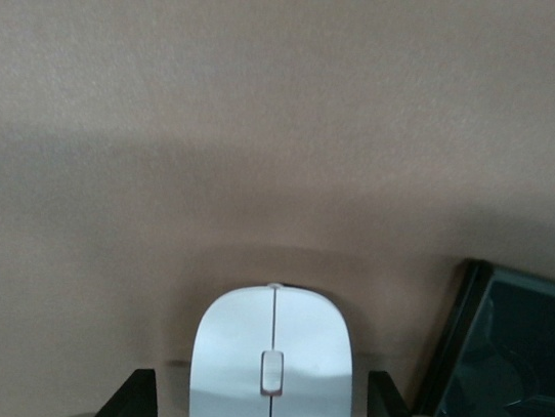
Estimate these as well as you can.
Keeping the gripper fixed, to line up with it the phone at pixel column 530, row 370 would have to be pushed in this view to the left.
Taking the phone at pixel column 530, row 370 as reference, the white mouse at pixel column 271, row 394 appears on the left side in the photo.
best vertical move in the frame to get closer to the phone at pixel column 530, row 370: up
